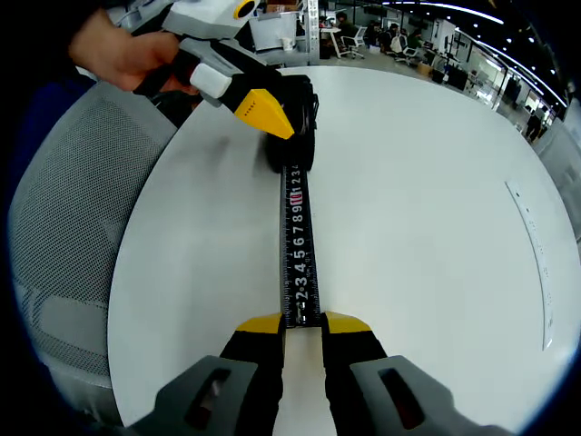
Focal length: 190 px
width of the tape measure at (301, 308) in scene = 24 mm
